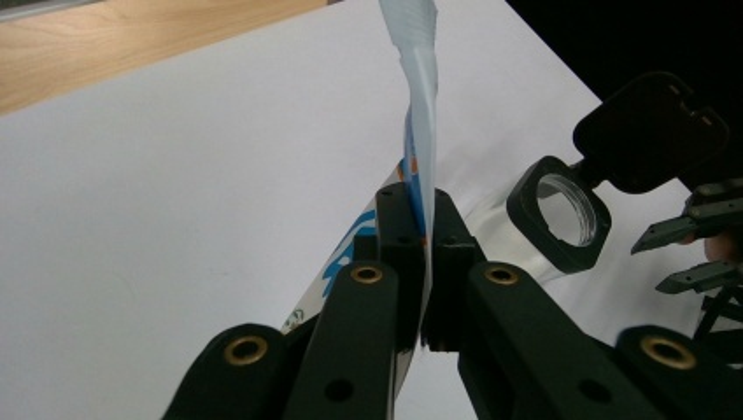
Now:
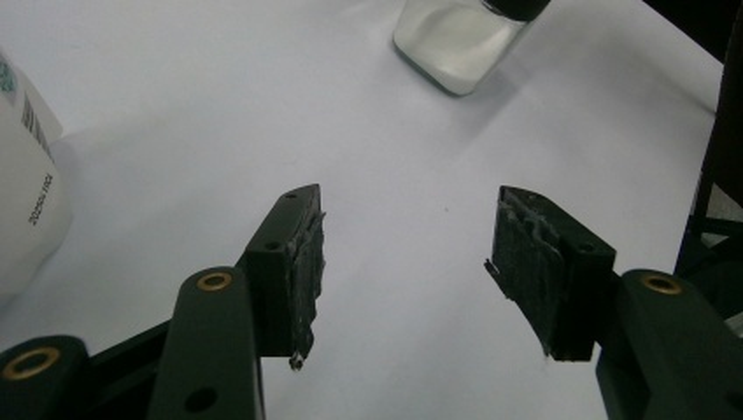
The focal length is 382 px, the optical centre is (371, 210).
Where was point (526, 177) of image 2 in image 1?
hidden
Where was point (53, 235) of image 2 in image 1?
out of view
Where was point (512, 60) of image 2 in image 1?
hidden
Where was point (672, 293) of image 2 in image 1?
on the gripper
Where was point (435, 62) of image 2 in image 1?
hidden
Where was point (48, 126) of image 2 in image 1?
hidden
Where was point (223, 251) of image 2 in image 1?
out of view
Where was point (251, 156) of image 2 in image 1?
hidden
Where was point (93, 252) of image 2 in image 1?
out of view
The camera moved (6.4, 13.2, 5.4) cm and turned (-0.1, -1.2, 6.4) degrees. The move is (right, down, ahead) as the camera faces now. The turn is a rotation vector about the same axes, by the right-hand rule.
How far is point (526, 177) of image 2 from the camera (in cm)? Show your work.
In image 1: hidden, so can't triangulate
Depth by eye ≈ 25.3 cm
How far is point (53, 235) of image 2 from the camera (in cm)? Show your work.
In image 1: out of view, so can't triangulate
Depth by eye ≈ 14.4 cm
